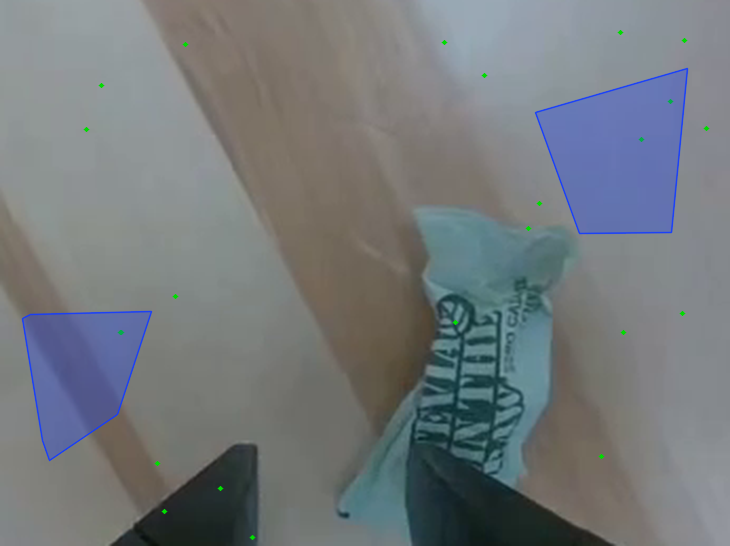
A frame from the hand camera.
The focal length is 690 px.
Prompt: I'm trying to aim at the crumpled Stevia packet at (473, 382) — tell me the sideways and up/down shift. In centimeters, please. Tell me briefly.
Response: Move 2.3 cm to the right and 1.1 cm up.

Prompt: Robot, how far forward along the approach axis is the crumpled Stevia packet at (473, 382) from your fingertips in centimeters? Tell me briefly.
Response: Around 0.9 cm forward.

